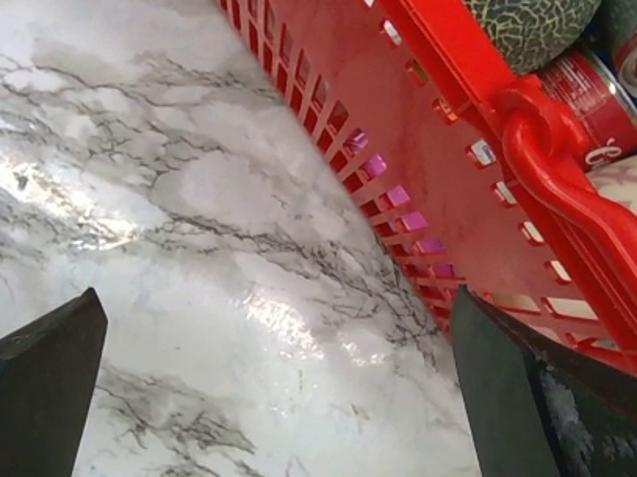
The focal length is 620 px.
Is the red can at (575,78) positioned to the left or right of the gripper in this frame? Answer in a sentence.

Pretty sure it's right.

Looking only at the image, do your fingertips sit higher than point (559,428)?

Yes.

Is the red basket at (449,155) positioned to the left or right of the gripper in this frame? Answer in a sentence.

Pretty sure it's right.

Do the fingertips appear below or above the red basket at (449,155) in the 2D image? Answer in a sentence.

The fingertips appear below the red basket at (449,155) in the 2D image.

